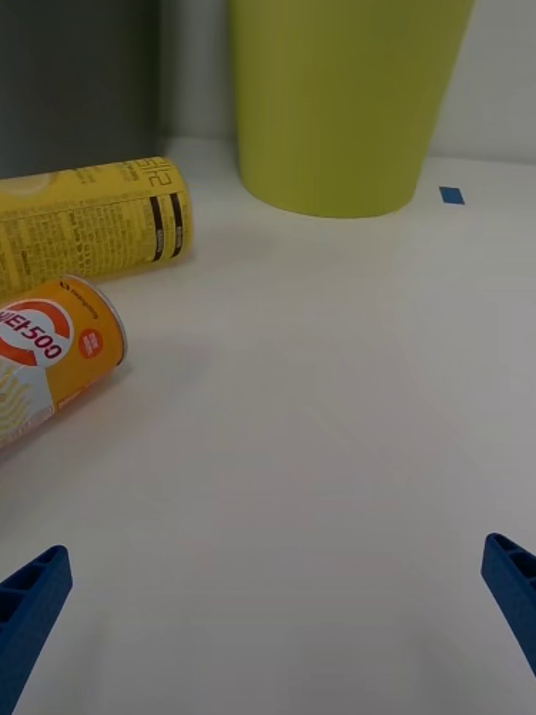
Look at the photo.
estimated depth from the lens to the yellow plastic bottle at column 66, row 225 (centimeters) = 32.3
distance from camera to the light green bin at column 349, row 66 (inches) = 15.0
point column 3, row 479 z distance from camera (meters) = 0.238
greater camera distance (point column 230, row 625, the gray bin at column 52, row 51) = gray bin at column 52, row 51
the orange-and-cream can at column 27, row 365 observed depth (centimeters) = 23.1
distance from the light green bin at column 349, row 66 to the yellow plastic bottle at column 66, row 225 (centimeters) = 21.4
